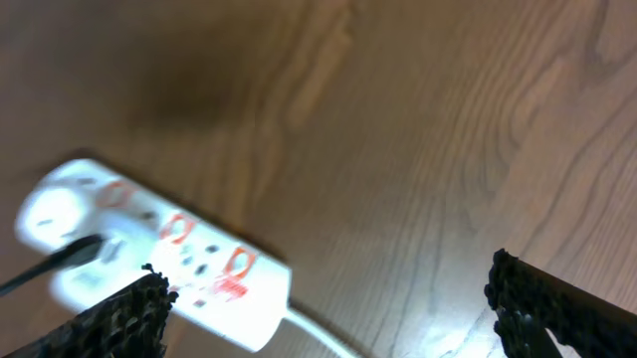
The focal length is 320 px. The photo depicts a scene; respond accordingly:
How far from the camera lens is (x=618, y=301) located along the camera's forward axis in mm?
288

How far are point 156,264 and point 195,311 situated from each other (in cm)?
4.6

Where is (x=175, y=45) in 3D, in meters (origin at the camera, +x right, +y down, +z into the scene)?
(-0.123, -0.117, 0.283)

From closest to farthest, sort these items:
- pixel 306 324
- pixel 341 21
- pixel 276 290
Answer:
pixel 276 290, pixel 306 324, pixel 341 21

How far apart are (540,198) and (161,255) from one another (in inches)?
12.85

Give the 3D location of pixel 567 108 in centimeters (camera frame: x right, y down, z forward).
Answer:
(23.6, -6.4, 30.0)

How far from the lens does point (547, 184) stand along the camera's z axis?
0.960ft

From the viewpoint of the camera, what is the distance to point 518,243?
28.7cm

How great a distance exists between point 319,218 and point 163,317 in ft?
0.617

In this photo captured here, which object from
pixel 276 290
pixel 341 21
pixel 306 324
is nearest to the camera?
pixel 276 290

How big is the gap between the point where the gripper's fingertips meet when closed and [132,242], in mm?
169

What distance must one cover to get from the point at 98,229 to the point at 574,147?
0.398m

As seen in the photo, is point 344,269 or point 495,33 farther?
point 495,33

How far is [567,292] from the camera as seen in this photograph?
2.68 inches

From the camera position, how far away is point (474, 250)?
283mm

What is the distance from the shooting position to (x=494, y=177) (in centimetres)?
29.0

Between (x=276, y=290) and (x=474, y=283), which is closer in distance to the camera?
(x=276, y=290)

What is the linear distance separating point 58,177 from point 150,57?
12.3cm

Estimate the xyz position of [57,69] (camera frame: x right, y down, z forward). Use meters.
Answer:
(-0.222, -0.093, 0.274)

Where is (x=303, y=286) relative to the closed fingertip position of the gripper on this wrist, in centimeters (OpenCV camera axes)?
(-1.0, 5.7, 17.7)

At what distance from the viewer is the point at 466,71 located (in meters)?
0.296

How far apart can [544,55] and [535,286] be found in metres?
0.315

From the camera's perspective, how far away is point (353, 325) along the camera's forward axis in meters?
0.272

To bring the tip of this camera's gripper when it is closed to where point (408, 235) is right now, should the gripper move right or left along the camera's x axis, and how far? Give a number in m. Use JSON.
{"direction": "right", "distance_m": 0.081}

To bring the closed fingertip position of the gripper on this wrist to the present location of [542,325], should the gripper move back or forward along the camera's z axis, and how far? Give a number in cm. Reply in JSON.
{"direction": "back", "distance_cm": 2.8}

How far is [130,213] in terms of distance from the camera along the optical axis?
0.793ft
